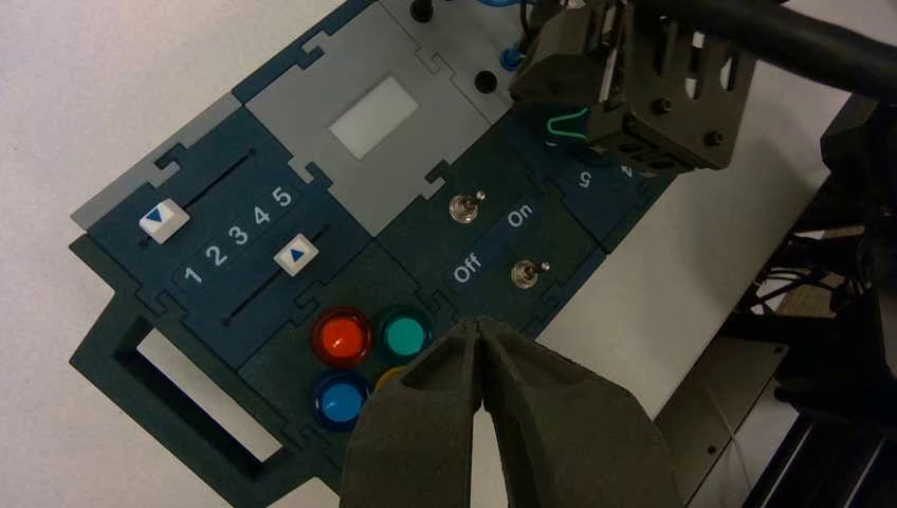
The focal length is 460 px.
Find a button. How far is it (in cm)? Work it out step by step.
Position in the image: (341, 336)
Opposite edges: (311, 337), (372, 337)
Size in the image = 372 - 311 = 61 px
Actual size: about 3.2 cm
Depth = focal length * actual size / size in the image = 460 * 3.2 / 61 = 24.1 cm
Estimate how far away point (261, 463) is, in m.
0.25
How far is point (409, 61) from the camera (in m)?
0.27
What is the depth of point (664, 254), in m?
0.39
